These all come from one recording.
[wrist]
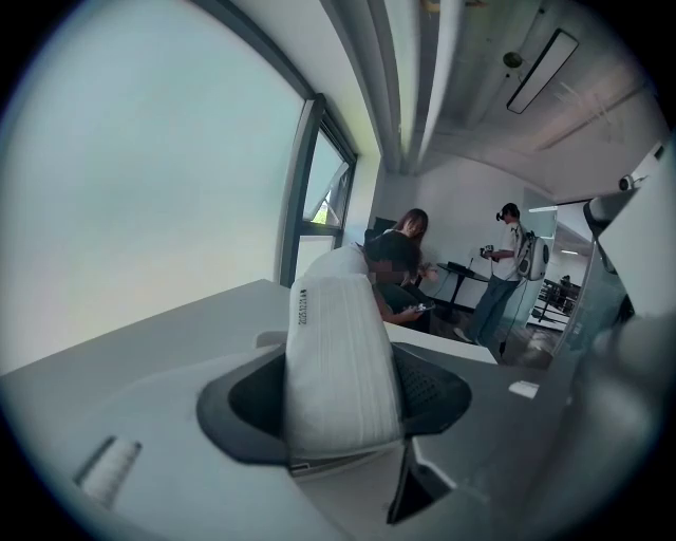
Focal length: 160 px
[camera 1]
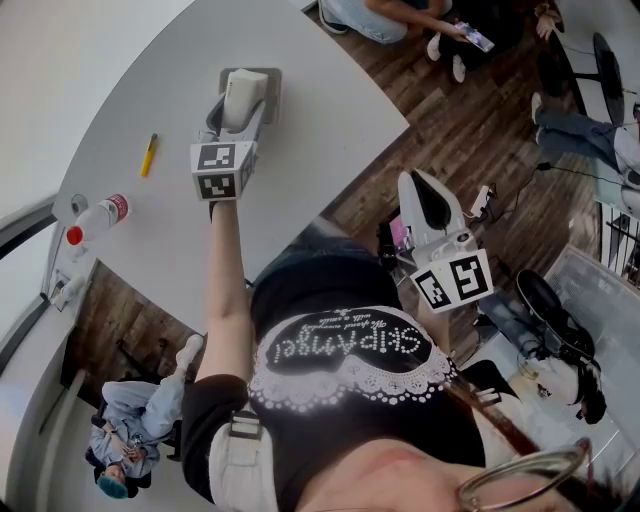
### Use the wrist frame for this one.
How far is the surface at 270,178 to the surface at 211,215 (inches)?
14.9 inches.

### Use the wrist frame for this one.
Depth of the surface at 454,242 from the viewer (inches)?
83.2 inches.

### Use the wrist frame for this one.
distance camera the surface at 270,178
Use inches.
29.2 inches.

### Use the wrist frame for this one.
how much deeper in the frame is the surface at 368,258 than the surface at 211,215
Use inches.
10.6 inches.

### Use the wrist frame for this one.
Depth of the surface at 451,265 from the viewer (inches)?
79.2 inches.

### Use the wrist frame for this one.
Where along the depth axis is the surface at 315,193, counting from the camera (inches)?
59.1 inches.

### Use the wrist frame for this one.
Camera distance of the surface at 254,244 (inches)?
30.5 inches.

